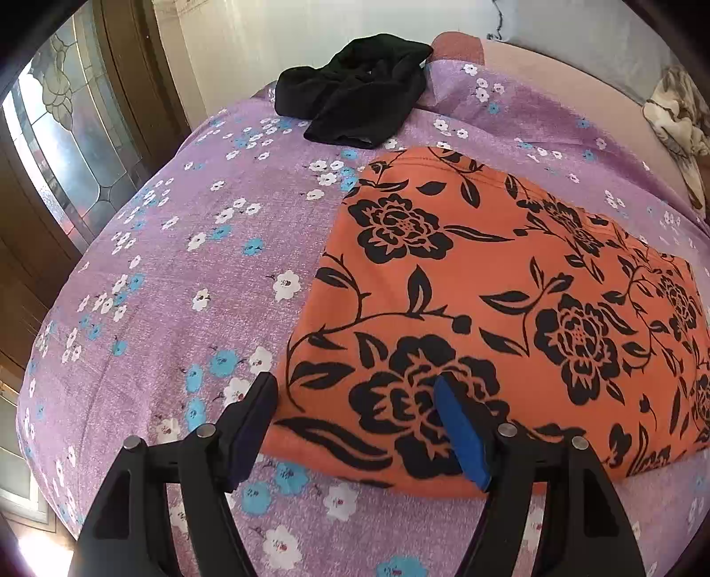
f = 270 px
1. How much further from the camera does pixel <195, 97> appear to be than pixel <278, 472>? A rough figure will do. Say it as you would aloud.
Fifty-five centimetres
2. Please report the distance between the lens and pixel <447, 425>. A rough figure will do. Say it as you would aloud.
Ten centimetres
3. How far away does pixel <143, 416> sit from the point where this was shot? A rough figure will do. Say it as you would aloud.
Fourteen centimetres
4. Not the pixel distance, the real one: how far is pixel <196, 420> from pixel <167, 135>? A rough figure will do. Say it as you would aloud.
One hundred one centimetres
5. Relative to the camera, is pixel <134, 274> farther off than pixel <196, 420>? Reply YES or NO.
YES
6. Is the separation between pixel <167, 135> and the camera under 30 centimetres? Reply YES or NO.
NO
7. In three-dimensional space, how far apart are pixel <195, 97> and pixel <278, 472>? A rough figure will do. Say it as you would aloud.
One hundred seventeen centimetres
8. how far is it pixel <143, 416> to pixel <447, 425>
A rough figure will do. Say it as you would aloud.
Twenty centimetres
